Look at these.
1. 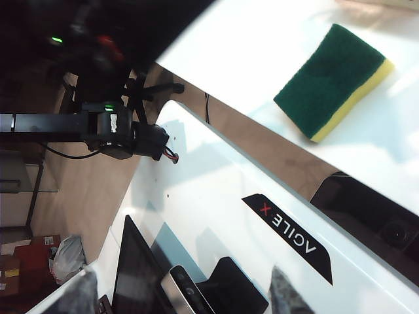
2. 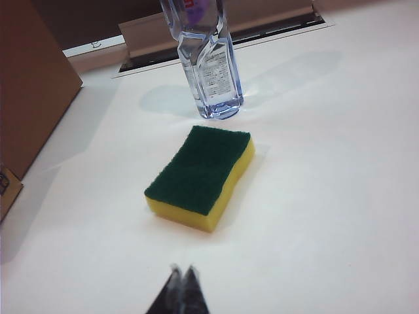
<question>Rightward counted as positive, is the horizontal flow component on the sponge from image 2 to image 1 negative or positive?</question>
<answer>positive</answer>
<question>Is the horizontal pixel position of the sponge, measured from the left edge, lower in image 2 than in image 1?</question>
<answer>yes</answer>
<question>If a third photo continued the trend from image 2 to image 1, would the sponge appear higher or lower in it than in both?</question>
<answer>higher</answer>
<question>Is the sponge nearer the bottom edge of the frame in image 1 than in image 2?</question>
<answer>no</answer>
